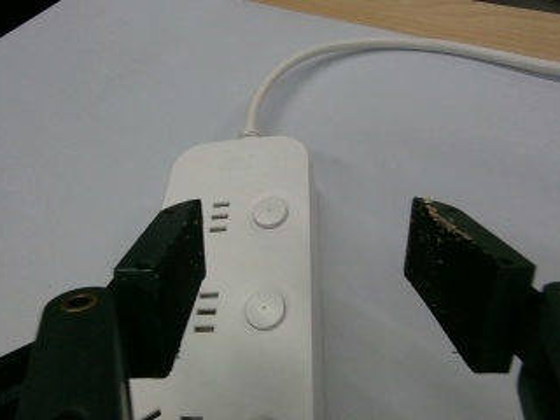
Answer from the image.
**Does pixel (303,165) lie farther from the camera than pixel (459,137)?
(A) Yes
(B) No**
B

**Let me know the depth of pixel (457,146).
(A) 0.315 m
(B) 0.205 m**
B

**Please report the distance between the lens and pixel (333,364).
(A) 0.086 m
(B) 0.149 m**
B

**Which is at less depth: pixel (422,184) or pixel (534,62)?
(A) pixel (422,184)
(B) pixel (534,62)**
A

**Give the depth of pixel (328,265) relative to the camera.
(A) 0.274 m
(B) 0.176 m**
B

